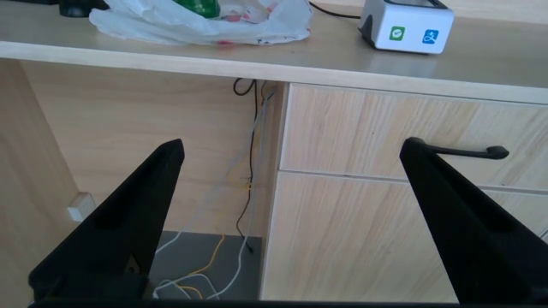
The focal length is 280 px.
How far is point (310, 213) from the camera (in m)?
0.441
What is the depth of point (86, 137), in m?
0.902
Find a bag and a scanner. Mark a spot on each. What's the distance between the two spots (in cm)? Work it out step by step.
Bag: pixel (214, 24), depth ≈ 30.4 cm
Scanner: pixel (405, 24), depth ≈ 35.7 cm
Offset in the image plane ≈ 23.8 cm
Depth offset = 35.7 − 30.4 = 5.3 cm
Total distance = √(offset in the image plane² + depth offset²) = √(23.8² + 5.3²) = 24.4 cm
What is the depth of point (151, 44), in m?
0.340
